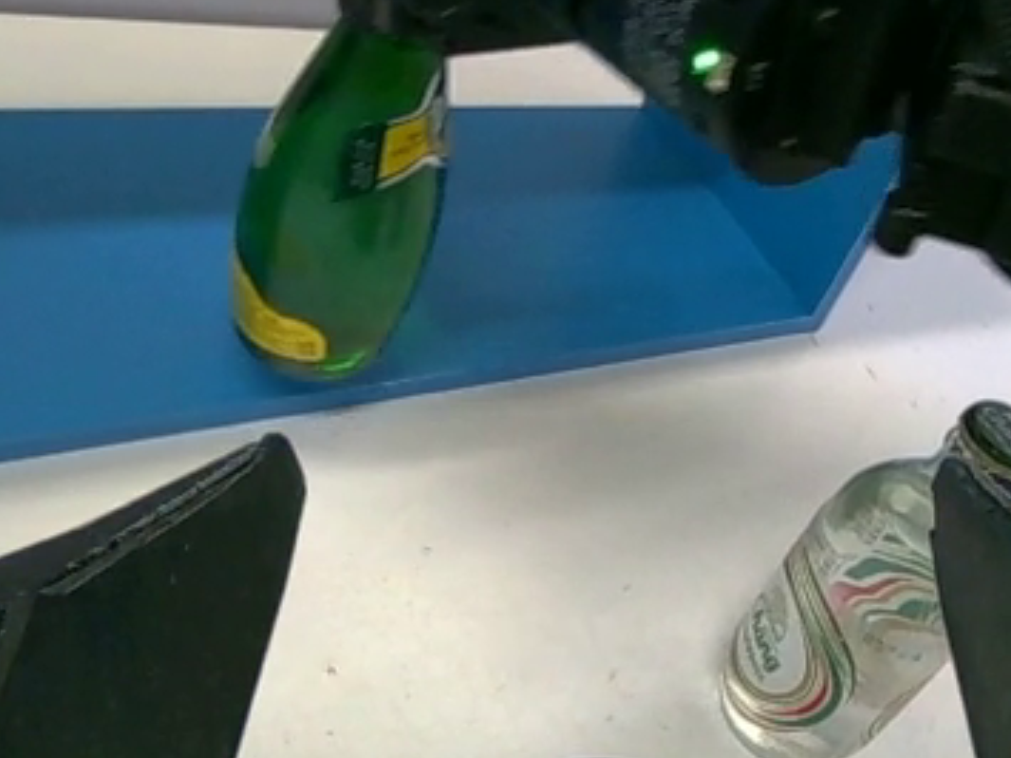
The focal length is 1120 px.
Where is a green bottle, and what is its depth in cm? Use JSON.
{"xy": [348, 178], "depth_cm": 35.6}
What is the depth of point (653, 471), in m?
0.508
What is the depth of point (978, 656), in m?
0.128
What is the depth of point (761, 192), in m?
0.641
